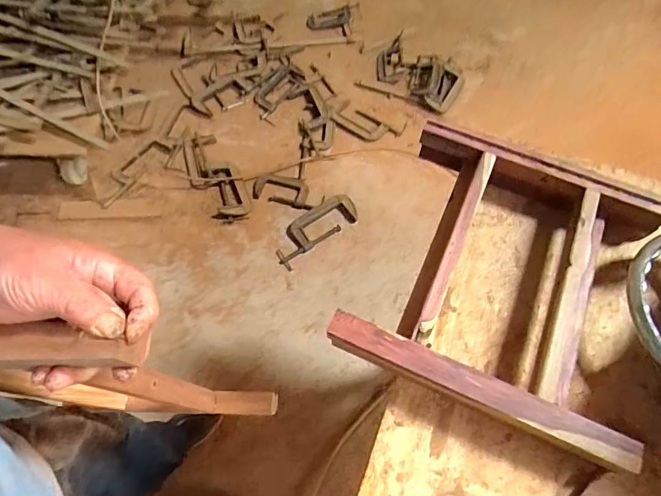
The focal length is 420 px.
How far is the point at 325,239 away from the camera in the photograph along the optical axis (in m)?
1.369

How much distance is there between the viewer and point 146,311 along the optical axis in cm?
28.6

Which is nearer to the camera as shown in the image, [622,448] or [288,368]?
[622,448]

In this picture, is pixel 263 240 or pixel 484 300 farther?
pixel 263 240

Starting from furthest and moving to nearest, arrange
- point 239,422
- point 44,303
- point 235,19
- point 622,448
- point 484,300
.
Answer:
point 235,19 > point 239,422 > point 484,300 > point 622,448 > point 44,303

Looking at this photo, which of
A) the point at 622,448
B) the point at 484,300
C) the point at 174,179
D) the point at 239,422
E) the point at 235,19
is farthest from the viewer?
the point at 235,19

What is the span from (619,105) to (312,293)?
1.336 metres

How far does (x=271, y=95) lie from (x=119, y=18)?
56.3cm

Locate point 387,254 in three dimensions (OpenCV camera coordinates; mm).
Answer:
(179, 20, 1337)

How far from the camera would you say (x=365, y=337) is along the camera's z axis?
0.455m

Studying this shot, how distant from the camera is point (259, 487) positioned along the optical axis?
3.491 feet

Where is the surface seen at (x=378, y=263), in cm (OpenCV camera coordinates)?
(15.0, 4.9, 132.2)

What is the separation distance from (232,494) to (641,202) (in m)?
1.052

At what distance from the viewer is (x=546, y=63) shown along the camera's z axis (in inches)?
62.76

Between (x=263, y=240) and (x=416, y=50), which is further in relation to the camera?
(x=416, y=50)

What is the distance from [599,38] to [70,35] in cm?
186.5

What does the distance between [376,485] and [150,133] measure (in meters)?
1.532

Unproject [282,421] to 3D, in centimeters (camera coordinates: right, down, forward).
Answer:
(-13.1, 47.2, 115.4)

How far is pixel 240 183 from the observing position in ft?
4.791

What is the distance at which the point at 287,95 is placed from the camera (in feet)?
5.293

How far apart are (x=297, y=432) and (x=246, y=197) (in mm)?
757

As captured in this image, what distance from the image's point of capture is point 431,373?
1.443 ft

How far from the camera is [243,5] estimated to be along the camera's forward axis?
167.0cm
